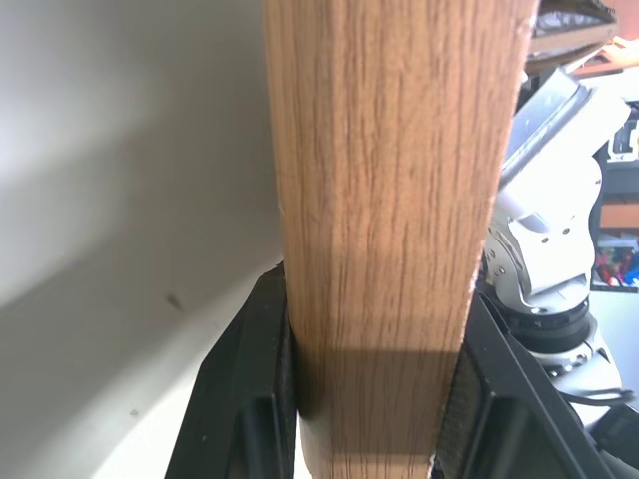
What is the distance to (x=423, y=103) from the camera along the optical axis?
5.0 centimetres

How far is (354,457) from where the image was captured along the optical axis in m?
0.075

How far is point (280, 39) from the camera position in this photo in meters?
0.052

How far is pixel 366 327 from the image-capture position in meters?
0.061

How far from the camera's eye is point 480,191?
0.054m

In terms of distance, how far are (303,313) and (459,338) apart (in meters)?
0.025

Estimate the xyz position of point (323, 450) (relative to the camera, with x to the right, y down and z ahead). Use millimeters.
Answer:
(1, 41, 76)

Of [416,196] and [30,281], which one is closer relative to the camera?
[416,196]

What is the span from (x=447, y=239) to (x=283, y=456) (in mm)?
42

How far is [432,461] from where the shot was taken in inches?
3.01

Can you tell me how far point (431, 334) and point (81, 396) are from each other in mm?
87

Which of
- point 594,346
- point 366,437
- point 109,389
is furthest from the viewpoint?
point 594,346

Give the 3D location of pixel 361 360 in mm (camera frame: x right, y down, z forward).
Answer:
(7, 19, 63)

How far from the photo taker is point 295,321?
0.065m

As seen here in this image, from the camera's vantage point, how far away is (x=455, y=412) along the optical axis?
0.065 metres

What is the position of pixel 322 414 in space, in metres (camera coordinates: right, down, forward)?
(0.001, 0.031, 0.071)

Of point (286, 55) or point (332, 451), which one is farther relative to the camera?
point (332, 451)

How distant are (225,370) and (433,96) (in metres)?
0.049

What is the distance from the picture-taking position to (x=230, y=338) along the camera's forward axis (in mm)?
65

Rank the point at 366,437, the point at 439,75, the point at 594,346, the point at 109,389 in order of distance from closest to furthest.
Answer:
the point at 439,75 → the point at 366,437 → the point at 109,389 → the point at 594,346

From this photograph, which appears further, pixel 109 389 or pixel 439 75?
pixel 109 389
